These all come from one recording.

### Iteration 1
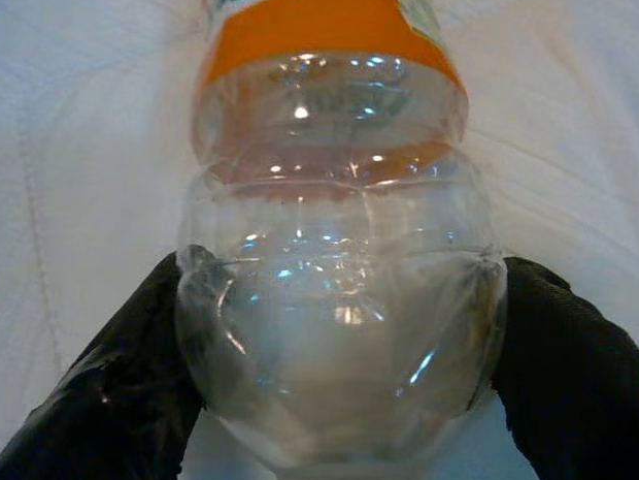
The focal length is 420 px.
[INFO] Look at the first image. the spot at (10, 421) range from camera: 9.2 cm.

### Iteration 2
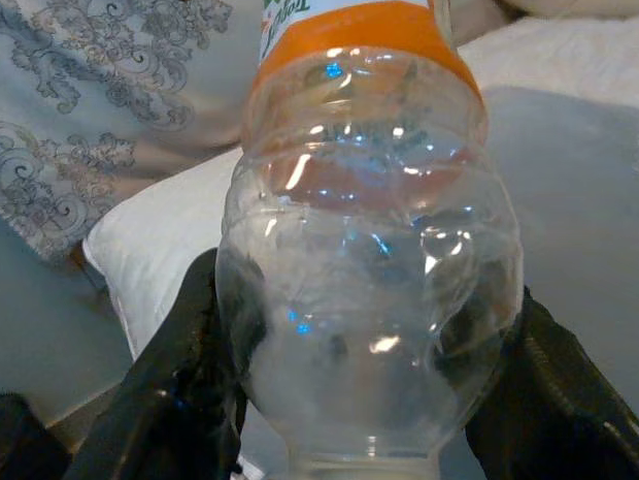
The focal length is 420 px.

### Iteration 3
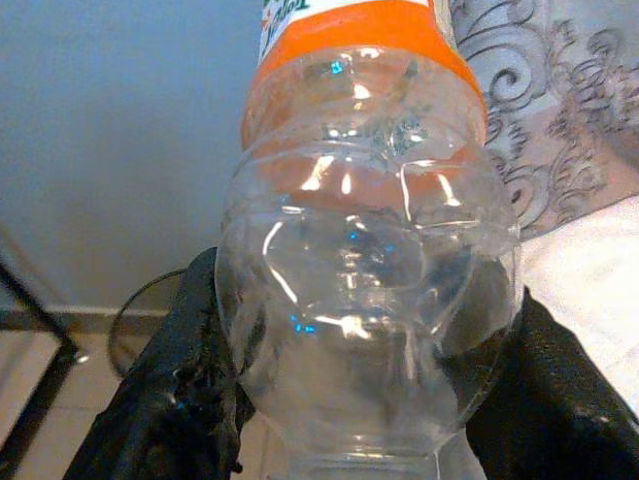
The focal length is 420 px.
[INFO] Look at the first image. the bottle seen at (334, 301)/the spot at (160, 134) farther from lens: The spot at (160, 134).
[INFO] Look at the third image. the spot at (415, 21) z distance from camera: 8.4 cm.
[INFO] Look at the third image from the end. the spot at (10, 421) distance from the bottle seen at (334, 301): 7.9 cm.
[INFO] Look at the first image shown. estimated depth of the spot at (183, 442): 7.3 cm.
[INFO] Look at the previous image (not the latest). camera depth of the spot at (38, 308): 88.0 cm.
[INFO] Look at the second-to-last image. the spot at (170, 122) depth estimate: 75.3 cm.
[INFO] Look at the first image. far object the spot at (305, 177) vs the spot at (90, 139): The spot at (90, 139).
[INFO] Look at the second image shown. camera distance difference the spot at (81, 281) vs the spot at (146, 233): 15.9 cm.
